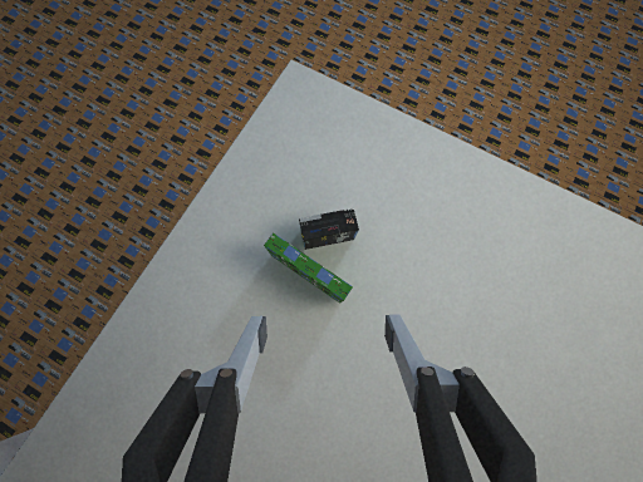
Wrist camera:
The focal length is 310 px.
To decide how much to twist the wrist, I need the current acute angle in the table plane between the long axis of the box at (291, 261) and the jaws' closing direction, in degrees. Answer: Approximately 35 degrees.
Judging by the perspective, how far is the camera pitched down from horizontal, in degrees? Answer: Approximately 76 degrees.
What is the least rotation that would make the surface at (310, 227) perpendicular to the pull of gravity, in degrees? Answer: Approximately 0 degrees.
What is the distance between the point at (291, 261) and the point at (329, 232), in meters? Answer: Approximately 0.07 m.
